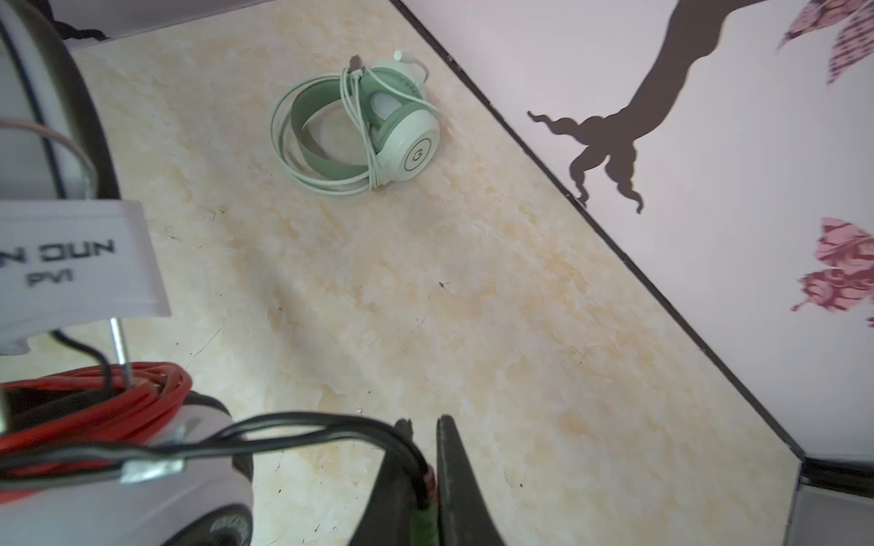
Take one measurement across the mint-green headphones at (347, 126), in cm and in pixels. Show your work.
Physical size ≈ 22.7 cm
Opposite edges: (272, 146), (432, 104)
Apparent size = sqrt((432 - 272)^2 + (146 - 104)^2) = 165 px
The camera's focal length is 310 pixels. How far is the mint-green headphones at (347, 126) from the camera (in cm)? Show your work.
Depth = focal length * physical size / apparent size = 310 * 22.7 / 165 = 42.6 cm
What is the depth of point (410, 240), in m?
0.439
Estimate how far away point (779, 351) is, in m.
0.478
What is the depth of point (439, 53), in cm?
60.1
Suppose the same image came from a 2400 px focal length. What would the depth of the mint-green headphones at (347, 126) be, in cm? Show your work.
Depth = focal length * physical size / apparent size = 2400 * 22.7 / 165 = 330.2 cm
